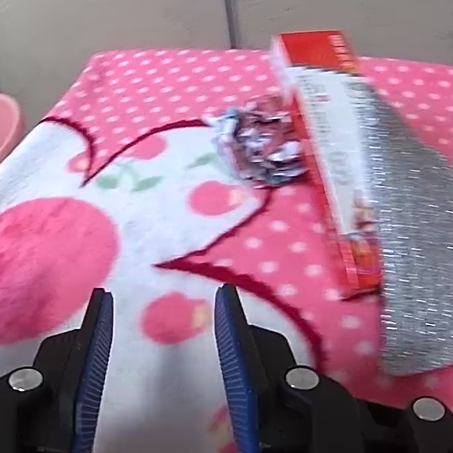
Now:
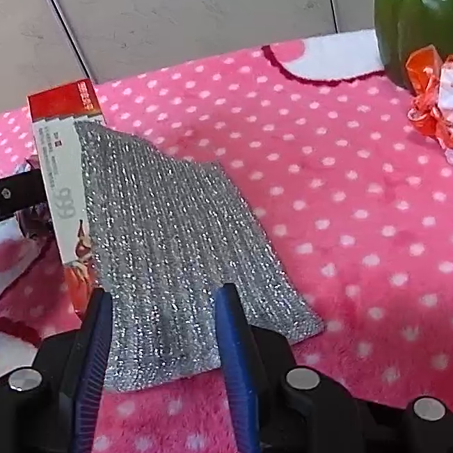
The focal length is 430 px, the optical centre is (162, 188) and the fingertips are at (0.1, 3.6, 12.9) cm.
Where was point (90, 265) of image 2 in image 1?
[370, 240]
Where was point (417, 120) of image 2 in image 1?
out of view
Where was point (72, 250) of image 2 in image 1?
[349, 220]
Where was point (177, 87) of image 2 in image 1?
[382, 79]
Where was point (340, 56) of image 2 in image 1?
out of view
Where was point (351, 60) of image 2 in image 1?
out of view
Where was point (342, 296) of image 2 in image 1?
out of view
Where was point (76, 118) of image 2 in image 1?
[342, 76]
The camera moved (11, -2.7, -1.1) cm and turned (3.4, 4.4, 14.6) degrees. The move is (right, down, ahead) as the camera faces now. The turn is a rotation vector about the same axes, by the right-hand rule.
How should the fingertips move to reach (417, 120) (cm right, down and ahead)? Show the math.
In image 1: out of view, so can't triangulate
Estimated depth ≈ 18.5 cm
Right of the camera ≈ 12.8 cm
Down from the camera ≈ -3.4 cm
Offset = (right, down, depth) - fingertips = (12.8, -3.4, 18.5) - (0.1, 3.6, 12.9) = (12.7, -7.0, 5.6) cm
Would closing now pinch that exact spot? no
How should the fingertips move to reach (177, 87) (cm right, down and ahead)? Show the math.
In image 1: (382, 79)
Lens distortion: too large to triangulate
Estimated depth ≈ 32.0 cm
Right of the camera ≈ 1.2 cm
Down from the camera ≈ -7.7 cm
Offset = (right, down, depth) - fingertips = (1.2, -7.7, 32.0) - (0.1, 3.6, 12.9) = (1.1, -11.3, 19.1) cm
Would closing now pinch that exact spot? no
